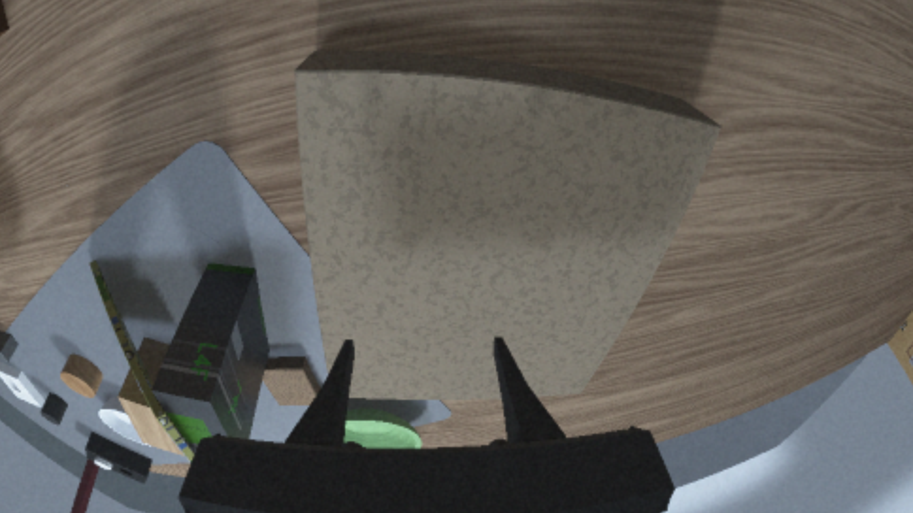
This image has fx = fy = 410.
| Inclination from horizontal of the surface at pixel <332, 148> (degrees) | 0 |
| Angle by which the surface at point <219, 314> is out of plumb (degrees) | 0 |
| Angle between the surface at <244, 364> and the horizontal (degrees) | 90 |
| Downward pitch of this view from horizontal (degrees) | 50 |
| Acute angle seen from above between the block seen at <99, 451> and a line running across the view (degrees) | 42 |
